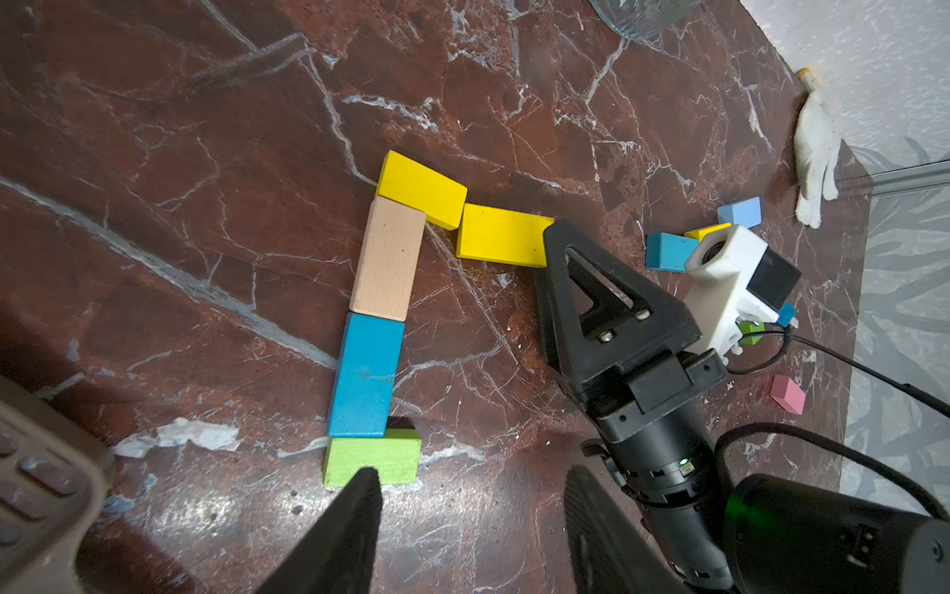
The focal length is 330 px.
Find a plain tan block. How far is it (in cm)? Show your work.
Position in the image: (397, 223)
Edge pixels: (377, 316), (399, 203)
Apparent span = √((399 − 377)² + (316 − 203)²) = 115 px
Actual span ≈ 5.9 cm
Depth = focal length × actual span ÷ apparent span = 330 × 5.9 ÷ 115 = 16.9 cm
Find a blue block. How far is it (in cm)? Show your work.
Position in the image: (367, 364)
Edge pixels: (336, 373), (393, 384)
Apparent span = √((393 − 336)² + (384 − 373)²) = 58 px
Actual span ≈ 3.0 cm
Depth = focal length × actual span ÷ apparent span = 330 × 3.0 ÷ 58 = 17.1 cm
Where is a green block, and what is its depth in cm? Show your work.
Position in the image: (391, 452)
Edge pixels: (325, 460), (419, 455)
Apparent span = √((419 − 325)² + (460 − 455)²) = 94 px
Actual span ≈ 5.1 cm
Depth = focal length × actual span ÷ apparent span = 330 × 5.1 ÷ 94 = 17.9 cm
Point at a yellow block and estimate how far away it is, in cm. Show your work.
Position in the image: (410, 184)
Edge pixels: (381, 171), (462, 211)
Apparent span = √((462 − 381)² + (211 − 171)²) = 90 px
Actual span ≈ 5.0 cm
Depth = focal length × actual span ÷ apparent span = 330 × 5.0 ÷ 90 = 18.3 cm
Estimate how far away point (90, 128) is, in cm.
13.7
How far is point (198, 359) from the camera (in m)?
0.155
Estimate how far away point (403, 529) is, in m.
0.205
